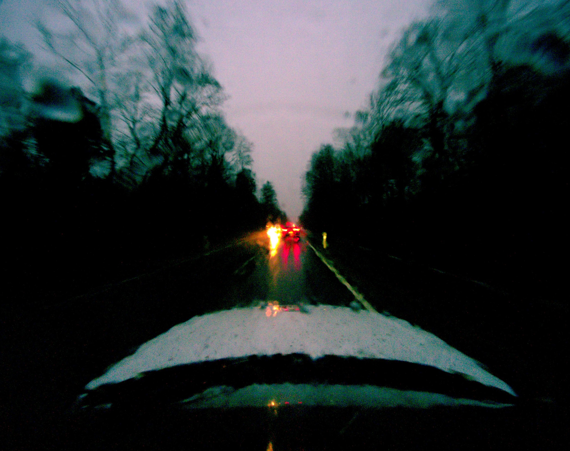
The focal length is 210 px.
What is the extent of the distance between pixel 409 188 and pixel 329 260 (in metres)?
11.5

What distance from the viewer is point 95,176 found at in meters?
18.5

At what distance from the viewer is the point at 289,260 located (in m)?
20.9

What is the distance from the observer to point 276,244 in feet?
68.3

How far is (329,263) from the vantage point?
27.3 ft

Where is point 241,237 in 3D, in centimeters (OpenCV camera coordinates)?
(-929, 243, 4137)

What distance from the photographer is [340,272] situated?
22.0 ft

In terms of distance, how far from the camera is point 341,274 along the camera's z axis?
6.51 metres

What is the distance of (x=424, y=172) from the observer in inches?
596

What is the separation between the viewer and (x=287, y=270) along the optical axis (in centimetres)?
724

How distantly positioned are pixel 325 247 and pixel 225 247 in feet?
26.3

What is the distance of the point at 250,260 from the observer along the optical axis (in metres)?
9.60

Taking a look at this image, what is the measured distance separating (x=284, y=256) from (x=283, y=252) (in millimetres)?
437

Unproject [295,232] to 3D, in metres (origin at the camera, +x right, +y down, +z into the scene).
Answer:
(0.66, 0.82, 21.01)

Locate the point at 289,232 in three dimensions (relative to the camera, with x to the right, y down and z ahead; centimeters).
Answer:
(1, 80, 2098)
